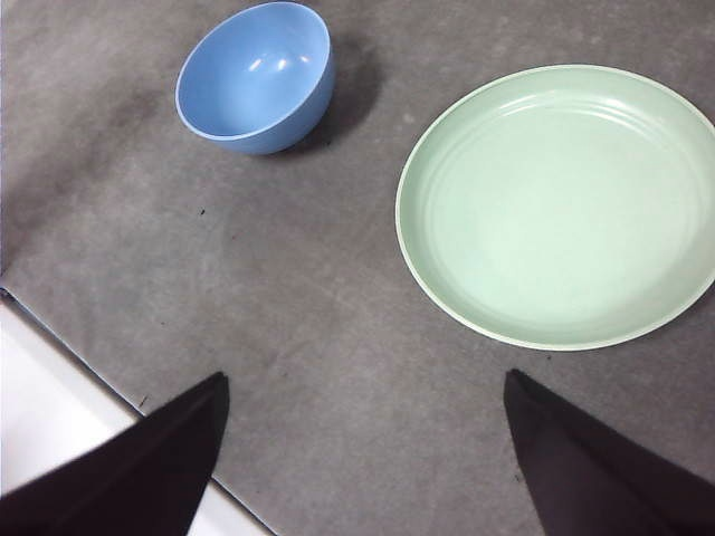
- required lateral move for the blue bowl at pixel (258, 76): left
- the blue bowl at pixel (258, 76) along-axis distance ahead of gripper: 38.1 centimeters
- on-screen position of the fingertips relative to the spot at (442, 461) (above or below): above
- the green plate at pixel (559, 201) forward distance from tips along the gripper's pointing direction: 22.3 centimeters
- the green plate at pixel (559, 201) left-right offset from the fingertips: right by 12.7 centimeters
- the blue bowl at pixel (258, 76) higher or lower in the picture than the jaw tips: higher
